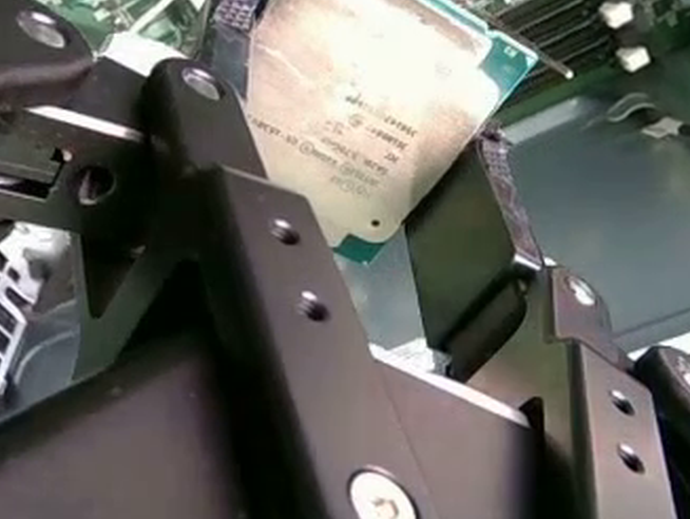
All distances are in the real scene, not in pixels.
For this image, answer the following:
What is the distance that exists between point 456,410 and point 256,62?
0.243ft

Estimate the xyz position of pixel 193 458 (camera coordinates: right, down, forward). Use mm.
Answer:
(-13, 17, 69)

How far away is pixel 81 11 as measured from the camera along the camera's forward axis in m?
0.319

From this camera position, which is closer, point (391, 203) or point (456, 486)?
point (456, 486)

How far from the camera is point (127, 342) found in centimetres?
9.8

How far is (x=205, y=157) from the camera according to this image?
0.327 feet

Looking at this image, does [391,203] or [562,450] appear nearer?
[562,450]

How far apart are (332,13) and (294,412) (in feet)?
0.281

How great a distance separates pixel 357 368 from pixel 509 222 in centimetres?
6.8

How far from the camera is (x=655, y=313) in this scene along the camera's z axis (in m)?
0.240

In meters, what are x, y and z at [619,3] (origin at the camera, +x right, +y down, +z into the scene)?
(0.098, -0.092, 0.306)

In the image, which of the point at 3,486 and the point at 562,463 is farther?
the point at 562,463

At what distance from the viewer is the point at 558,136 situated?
341 mm

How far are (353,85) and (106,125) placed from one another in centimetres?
5.2

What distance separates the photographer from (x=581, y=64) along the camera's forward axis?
1.096 feet

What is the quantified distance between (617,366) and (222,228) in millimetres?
61

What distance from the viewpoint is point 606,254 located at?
27.4 centimetres

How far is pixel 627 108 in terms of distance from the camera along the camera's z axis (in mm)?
324

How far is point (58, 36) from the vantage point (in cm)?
10.5

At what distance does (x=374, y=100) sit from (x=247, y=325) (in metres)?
0.078

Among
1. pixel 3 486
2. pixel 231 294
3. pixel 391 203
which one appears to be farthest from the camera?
pixel 391 203

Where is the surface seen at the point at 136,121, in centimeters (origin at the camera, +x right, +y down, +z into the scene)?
(-2.8, -1.8, 11.0)

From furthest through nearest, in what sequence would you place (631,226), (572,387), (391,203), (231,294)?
(631,226) → (391,203) → (572,387) → (231,294)
